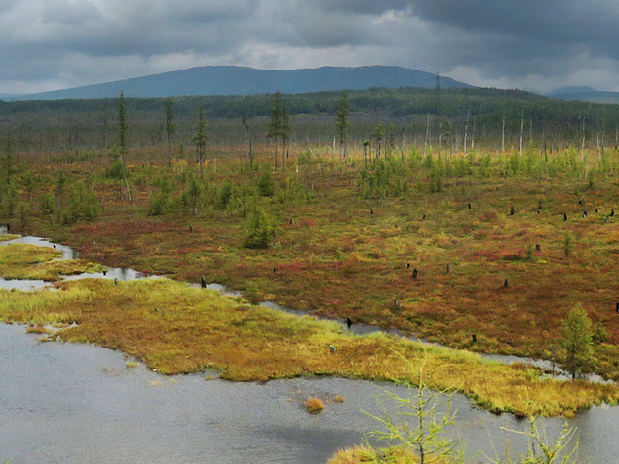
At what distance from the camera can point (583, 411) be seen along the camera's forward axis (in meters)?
35.6

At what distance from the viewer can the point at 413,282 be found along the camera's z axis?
66455 mm

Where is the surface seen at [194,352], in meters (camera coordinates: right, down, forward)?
(-8.49, 9.17, 49.01)

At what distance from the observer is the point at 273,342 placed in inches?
2000

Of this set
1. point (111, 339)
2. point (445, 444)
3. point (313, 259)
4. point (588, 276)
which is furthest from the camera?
point (313, 259)

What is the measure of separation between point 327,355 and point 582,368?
1843 cm

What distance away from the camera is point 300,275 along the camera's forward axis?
72591 millimetres

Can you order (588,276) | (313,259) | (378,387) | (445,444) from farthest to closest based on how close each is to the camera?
1. (313,259)
2. (588,276)
3. (378,387)
4. (445,444)

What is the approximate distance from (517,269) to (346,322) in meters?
23.5

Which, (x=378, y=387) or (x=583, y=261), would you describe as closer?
(x=378, y=387)

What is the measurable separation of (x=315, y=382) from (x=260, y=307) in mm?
18761

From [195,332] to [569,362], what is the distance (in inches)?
1183

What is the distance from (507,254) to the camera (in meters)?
75.2

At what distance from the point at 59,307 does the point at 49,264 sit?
22680mm

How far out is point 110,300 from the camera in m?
65.1

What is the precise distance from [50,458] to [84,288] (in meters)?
38.3

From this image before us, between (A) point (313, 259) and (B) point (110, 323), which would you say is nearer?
(B) point (110, 323)

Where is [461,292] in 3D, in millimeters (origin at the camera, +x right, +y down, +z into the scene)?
(15432, 6148, 62178)

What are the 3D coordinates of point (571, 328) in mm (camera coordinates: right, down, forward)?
(17961, 6669, 41320)

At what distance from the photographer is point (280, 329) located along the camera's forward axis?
54.0 m

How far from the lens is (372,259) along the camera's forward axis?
78.3m

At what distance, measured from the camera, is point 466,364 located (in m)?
43.9

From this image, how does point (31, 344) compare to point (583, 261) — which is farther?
point (583, 261)
